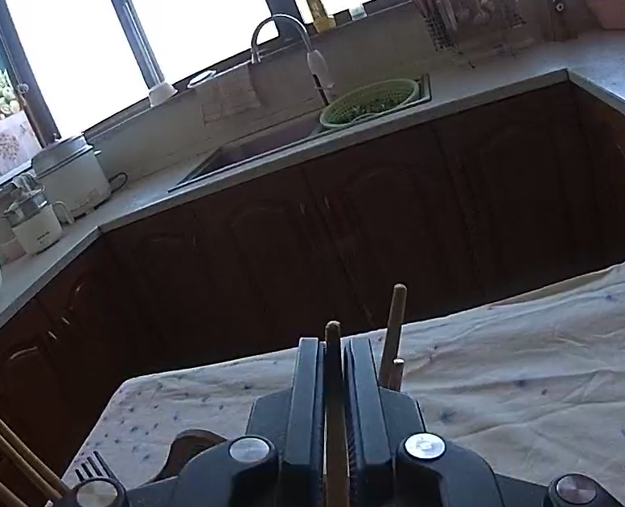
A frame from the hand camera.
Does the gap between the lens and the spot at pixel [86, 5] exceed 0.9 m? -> Yes
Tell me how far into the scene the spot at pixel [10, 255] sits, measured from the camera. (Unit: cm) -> 157.3 cm.
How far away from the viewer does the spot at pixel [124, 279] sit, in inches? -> Approximately 61.1 in.
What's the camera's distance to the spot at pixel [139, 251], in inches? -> Estimated at 58.9 in.
